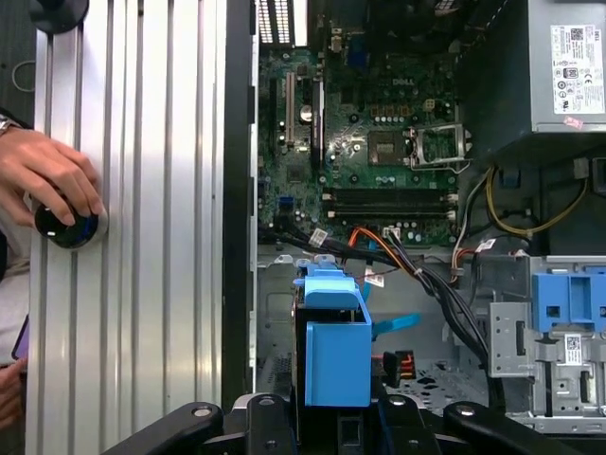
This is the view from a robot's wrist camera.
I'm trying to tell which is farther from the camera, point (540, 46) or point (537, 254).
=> Point (537, 254)
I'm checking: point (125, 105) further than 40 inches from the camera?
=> No
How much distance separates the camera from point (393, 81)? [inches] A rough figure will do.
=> 18 inches
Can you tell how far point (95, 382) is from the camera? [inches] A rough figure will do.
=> 18 inches
